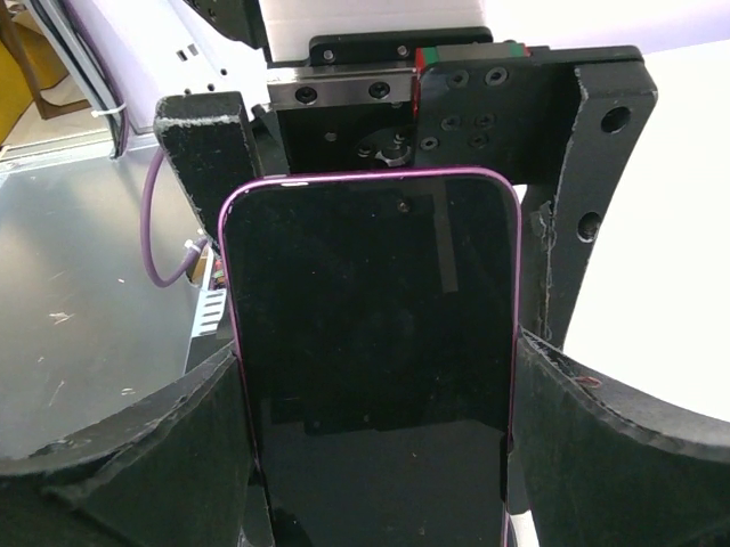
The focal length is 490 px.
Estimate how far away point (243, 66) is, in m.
0.398
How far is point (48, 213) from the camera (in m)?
0.641
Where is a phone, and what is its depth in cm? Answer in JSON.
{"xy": [371, 256], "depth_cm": 11.7}
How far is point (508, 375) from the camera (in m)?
0.130
